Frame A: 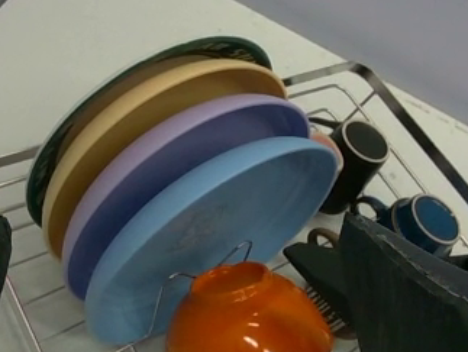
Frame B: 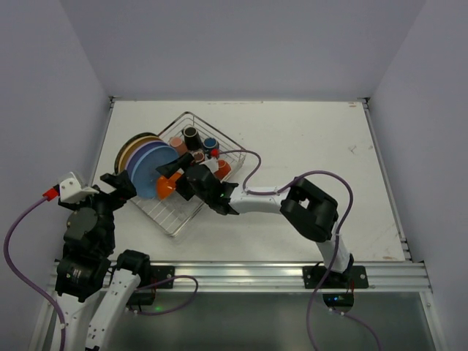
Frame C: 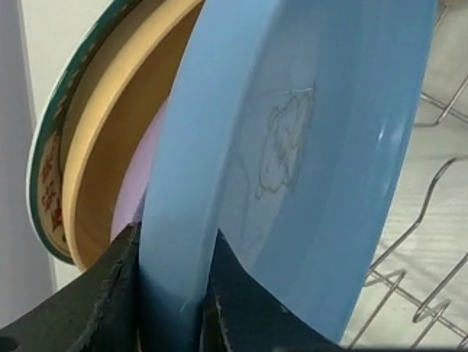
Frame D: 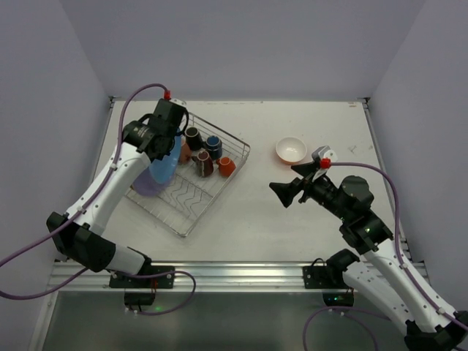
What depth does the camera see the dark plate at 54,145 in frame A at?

About 32.1 cm.

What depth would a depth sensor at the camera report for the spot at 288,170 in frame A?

Its depth is about 38.3 cm.

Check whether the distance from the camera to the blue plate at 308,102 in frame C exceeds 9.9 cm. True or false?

True

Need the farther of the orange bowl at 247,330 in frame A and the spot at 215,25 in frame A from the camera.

The spot at 215,25 in frame A is further.

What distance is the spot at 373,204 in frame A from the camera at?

Roughly 53.9 cm.

